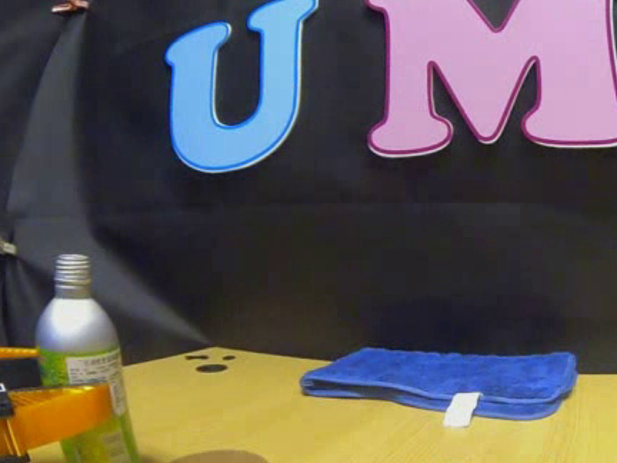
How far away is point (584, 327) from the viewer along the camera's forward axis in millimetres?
521

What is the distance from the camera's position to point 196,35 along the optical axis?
80.7 cm

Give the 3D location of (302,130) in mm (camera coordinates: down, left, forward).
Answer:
(-177, 18, 717)

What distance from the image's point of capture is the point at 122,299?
3.080 ft

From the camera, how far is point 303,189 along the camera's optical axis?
0.726 meters

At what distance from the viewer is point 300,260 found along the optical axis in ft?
2.451

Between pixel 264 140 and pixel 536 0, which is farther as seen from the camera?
pixel 264 140

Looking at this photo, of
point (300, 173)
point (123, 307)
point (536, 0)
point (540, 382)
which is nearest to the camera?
point (540, 382)

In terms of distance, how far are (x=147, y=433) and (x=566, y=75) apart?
689mm

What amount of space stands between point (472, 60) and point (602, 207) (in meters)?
0.291

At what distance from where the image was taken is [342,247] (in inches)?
27.72

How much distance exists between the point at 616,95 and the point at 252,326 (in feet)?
2.359

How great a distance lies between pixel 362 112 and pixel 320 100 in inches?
2.99

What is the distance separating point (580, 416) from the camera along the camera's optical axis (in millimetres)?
376

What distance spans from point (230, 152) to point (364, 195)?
0.849ft

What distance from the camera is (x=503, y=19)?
0.533m

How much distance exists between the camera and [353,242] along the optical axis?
2.273ft

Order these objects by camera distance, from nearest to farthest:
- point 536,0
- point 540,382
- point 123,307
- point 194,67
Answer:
point 540,382 → point 536,0 → point 194,67 → point 123,307

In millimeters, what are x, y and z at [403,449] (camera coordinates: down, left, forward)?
(221, -71, 366)

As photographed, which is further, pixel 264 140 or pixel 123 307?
pixel 123 307

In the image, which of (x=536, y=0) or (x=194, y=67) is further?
(x=194, y=67)

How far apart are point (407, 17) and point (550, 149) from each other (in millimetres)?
310

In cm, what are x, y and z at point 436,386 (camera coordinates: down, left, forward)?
(20.9, -14.3, 50.0)
